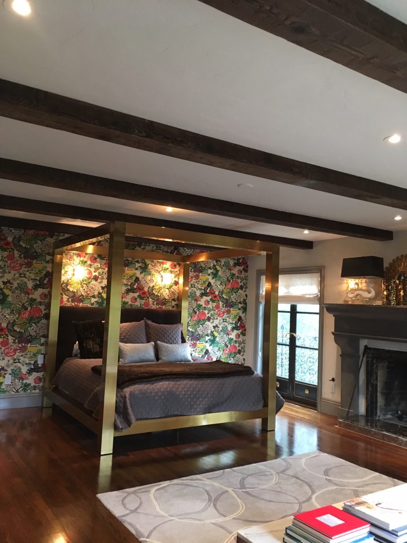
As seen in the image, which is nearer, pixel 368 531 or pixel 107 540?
pixel 368 531

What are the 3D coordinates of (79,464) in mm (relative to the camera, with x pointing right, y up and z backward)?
(-1013, -1574, -3715)

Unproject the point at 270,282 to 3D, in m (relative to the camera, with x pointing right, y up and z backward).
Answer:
(0.75, -0.13, -5.13)

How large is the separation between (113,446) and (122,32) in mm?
3625

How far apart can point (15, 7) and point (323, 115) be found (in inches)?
61.3

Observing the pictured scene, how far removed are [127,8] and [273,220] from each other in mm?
3282

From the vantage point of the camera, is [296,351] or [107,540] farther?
[296,351]

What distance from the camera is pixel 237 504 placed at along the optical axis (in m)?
3.10

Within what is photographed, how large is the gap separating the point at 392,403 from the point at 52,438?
399 cm

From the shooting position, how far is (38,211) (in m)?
4.62

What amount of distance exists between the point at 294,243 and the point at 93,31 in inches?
201

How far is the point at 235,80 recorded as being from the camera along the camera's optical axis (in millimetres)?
2152

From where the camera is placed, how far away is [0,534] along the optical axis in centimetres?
255

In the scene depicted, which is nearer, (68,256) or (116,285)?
(116,285)

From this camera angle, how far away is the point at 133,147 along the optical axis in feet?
8.88

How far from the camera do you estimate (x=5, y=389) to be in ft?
18.3

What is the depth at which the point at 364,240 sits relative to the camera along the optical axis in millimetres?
6012

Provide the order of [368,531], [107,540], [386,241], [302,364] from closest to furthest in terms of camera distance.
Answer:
[368,531], [107,540], [386,241], [302,364]

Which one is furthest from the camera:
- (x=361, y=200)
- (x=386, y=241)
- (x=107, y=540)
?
(x=386, y=241)

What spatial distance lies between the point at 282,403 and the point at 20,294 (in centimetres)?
345

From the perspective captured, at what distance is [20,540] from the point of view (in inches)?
98.6

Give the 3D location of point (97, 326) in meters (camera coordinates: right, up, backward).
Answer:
(-1.30, -0.68, -5.62)

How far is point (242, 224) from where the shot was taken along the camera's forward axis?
5.73 m
